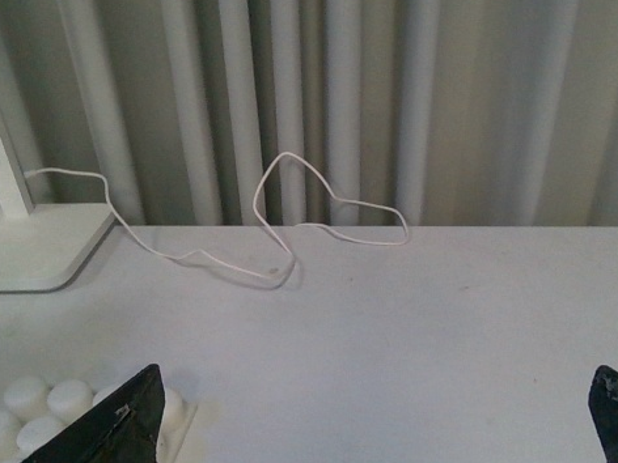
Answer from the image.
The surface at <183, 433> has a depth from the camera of 34.0 cm.
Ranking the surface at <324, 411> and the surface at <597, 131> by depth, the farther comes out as the surface at <597, 131>.
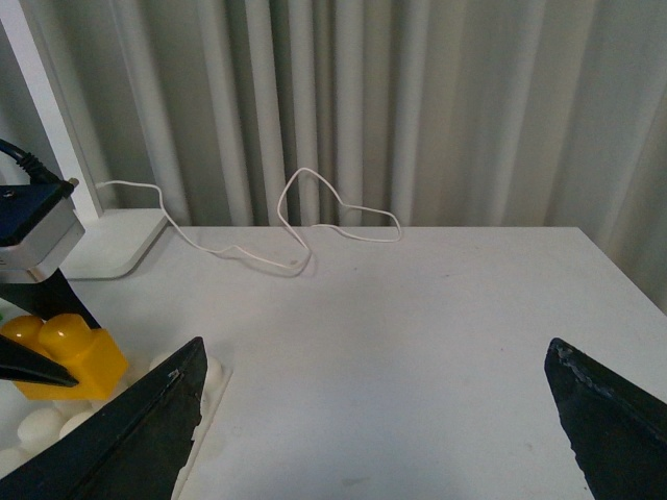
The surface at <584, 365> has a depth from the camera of 8.6 cm.
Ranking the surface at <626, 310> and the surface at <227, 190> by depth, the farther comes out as the surface at <227, 190>.
